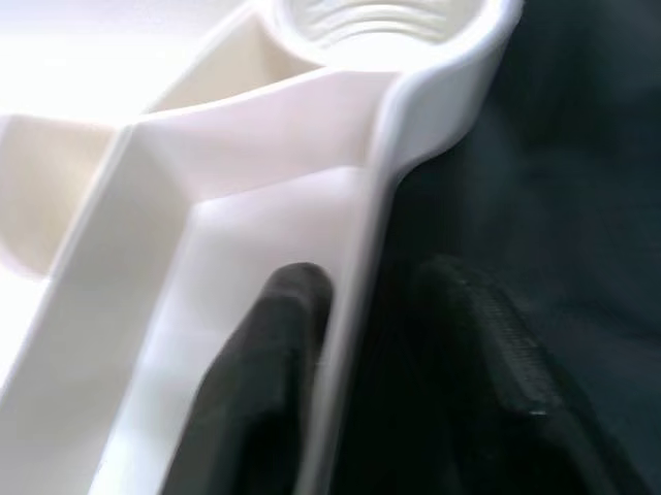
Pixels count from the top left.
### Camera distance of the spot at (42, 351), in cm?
8.8 centimeters

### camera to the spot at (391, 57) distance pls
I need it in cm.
12.9 centimeters

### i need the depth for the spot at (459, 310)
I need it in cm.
6.9 centimeters

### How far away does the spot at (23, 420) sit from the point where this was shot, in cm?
8.4 centimeters

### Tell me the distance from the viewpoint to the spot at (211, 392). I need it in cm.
6.3 centimeters

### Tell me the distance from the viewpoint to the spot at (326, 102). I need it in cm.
10.2 centimeters

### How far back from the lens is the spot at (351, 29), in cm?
13.0 centimeters

